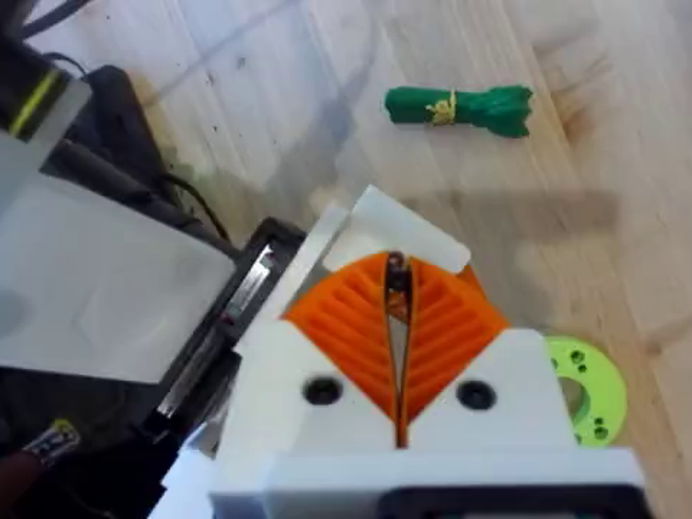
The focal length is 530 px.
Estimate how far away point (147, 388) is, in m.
0.205
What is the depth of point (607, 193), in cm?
36.6
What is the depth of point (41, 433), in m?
1.314
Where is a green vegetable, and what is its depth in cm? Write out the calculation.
Position in the image: (460, 107)
Edges: (388, 111), (529, 111)
Size in the image = 529 − 388 = 141 px
True size ≈ 9.4 cm
Distance from the camera = focal length × true size ÷ size in the image = 530 × 9.4 ÷ 141 = 35.3 cm
